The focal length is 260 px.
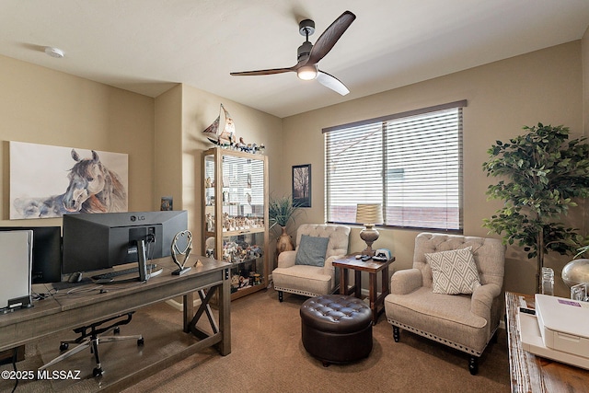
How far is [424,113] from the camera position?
3.34 m

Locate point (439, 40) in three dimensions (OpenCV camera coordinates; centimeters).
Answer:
(137, -147, 250)

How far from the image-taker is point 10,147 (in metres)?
2.73

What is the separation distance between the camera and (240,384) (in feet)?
6.60

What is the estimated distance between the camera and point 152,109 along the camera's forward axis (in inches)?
154

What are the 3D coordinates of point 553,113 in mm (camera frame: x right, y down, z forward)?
(2545, -814, 2600)

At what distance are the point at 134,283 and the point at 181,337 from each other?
1148 millimetres

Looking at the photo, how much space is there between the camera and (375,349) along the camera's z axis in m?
2.46

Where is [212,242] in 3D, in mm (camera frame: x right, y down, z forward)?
(-1099, 614, 3531)

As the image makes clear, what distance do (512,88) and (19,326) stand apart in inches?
172

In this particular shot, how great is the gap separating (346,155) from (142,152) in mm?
3003

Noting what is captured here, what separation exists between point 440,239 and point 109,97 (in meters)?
4.49

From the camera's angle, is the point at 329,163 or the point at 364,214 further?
the point at 329,163

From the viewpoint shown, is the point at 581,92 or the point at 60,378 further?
the point at 581,92

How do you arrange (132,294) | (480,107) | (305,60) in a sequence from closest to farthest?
(132,294) < (305,60) < (480,107)

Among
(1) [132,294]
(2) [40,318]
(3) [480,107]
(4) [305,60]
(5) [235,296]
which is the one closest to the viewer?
(2) [40,318]

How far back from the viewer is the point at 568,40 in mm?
2490

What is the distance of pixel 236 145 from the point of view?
3820mm

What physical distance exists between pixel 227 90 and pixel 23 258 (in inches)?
115

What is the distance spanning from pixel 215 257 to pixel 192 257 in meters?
0.77

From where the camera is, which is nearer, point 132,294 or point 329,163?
point 132,294

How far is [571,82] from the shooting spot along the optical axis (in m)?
2.51

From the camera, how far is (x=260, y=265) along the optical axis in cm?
412
